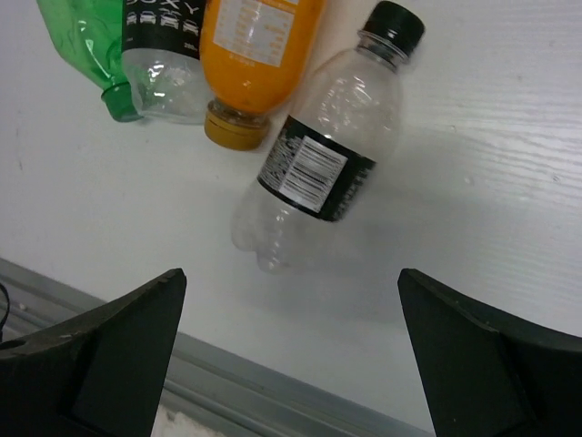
### From the camera's view, which side of the black cap @ [391, 22] should you push, right or left, to slide it away from the green plastic bottle @ [84, 27]? Answer in JSON.
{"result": "left"}

### In a horizontally mirrored copy of this shot, the black cap @ [391, 22] sits on which side of the green plastic bottle @ [84, 27], left or right? Answer in JSON.
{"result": "left"}

### If the arm drove the camera straight at either of the green plastic bottle @ [84, 27] or the black cap @ [391, 22] at the same speed, which would leave more time to stop before impact? Answer in JSON.
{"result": "the green plastic bottle"}

